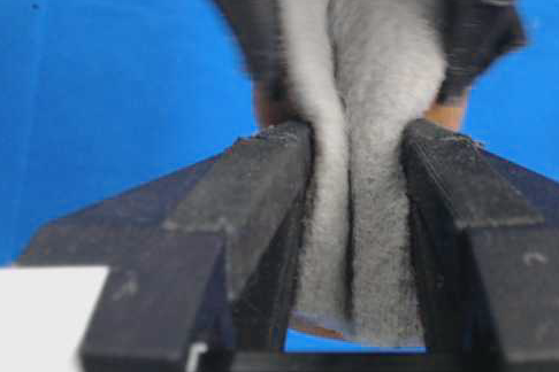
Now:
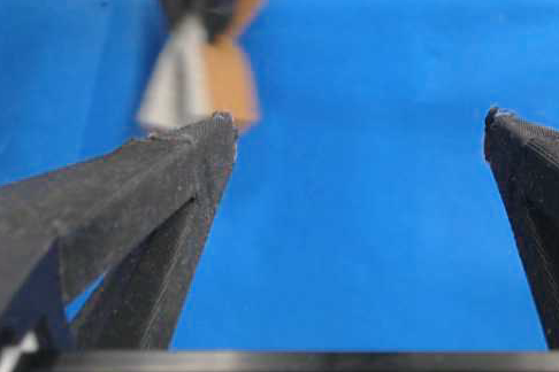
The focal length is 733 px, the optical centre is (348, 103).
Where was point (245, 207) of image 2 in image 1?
hidden
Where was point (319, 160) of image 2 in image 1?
hidden
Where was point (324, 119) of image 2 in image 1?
hidden
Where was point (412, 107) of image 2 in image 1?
hidden
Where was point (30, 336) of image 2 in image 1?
on the gripper
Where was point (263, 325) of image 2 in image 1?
out of view
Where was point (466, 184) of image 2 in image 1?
hidden
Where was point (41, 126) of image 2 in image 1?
out of view
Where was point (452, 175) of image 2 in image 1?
hidden
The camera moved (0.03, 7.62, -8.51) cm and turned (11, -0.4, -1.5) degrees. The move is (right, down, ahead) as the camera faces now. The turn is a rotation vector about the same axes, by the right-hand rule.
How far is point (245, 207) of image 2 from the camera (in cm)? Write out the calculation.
Match in image 1: hidden, so can't triangulate
Estimated depth ≈ 36.6 cm
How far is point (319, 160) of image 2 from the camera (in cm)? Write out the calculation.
Match in image 1: hidden, so can't triangulate
Estimated depth ≈ 37.5 cm
